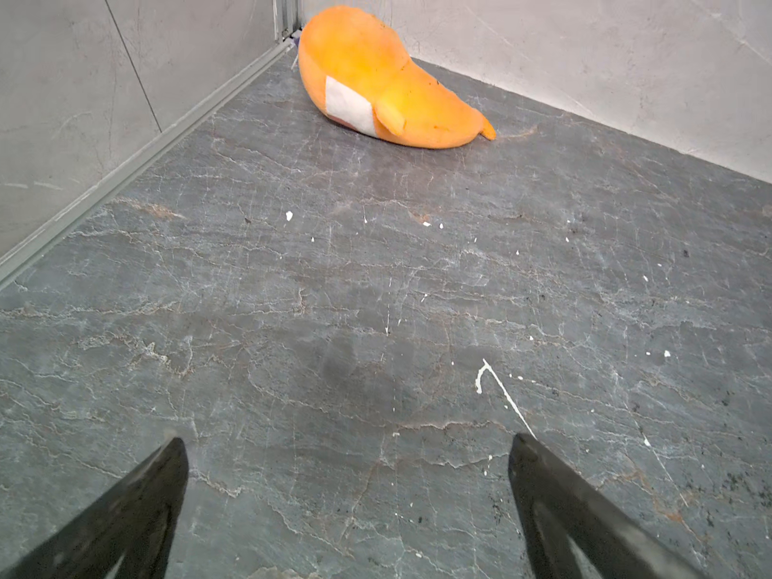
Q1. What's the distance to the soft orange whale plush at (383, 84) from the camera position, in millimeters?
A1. The soft orange whale plush at (383, 84) sits about 311mm away.

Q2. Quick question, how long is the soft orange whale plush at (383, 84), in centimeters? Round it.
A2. It's about 17cm long.

